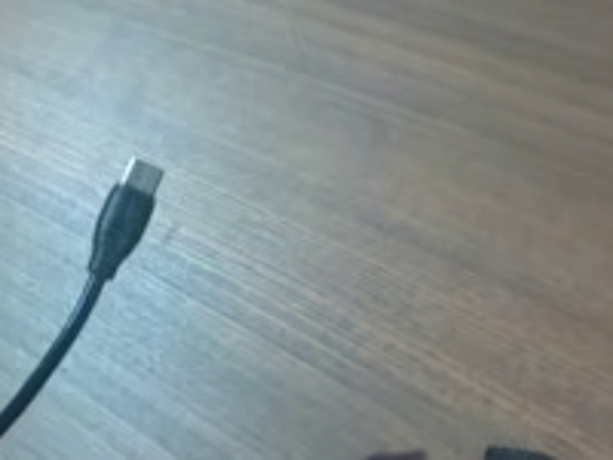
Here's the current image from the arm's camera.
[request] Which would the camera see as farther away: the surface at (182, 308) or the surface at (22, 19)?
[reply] surface at (22, 19)
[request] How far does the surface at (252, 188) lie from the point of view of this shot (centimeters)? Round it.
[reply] 49
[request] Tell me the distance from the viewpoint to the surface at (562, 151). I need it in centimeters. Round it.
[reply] 46
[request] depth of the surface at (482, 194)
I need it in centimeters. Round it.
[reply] 46
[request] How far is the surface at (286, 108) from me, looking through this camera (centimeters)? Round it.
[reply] 50
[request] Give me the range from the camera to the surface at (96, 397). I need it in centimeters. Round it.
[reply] 46
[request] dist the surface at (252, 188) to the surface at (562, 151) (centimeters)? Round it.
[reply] 14
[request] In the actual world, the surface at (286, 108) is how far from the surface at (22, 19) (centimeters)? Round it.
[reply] 18
